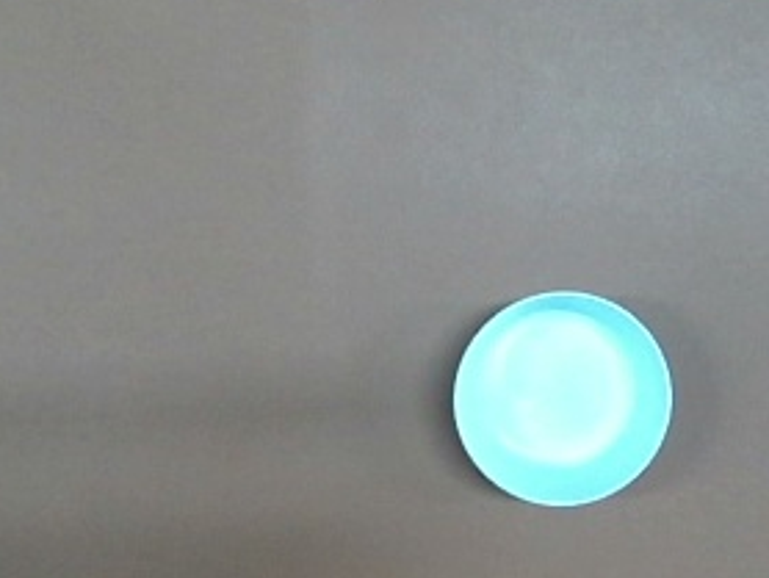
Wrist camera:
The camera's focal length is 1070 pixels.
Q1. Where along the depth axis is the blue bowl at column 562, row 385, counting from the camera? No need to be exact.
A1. Looks like 63 centimetres.

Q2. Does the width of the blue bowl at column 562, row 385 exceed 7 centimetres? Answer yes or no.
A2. Yes

